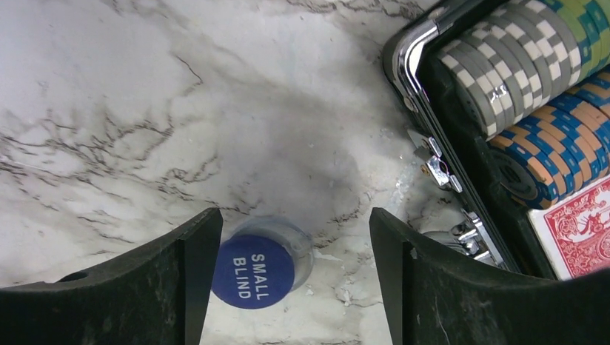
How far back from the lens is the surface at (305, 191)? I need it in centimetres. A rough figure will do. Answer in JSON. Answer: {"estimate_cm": 17}
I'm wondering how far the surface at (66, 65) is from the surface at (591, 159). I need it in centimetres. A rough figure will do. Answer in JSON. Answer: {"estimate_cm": 21}
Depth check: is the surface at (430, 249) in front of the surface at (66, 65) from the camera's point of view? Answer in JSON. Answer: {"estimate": true}
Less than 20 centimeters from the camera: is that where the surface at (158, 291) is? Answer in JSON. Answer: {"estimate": true}
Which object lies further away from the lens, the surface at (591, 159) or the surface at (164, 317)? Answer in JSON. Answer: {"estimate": "surface at (591, 159)"}
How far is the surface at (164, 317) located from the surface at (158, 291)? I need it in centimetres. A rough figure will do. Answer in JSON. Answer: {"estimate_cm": 1}
